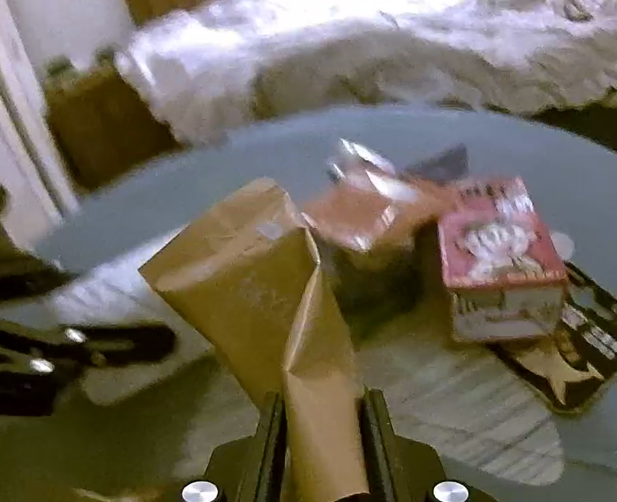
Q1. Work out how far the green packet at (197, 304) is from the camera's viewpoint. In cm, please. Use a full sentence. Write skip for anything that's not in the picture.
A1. skip

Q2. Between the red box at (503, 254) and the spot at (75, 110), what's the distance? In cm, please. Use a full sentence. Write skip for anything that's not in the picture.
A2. Measured in 3D, the distance from the red box at (503, 254) to the spot at (75, 110) is 205.1 centimetres.

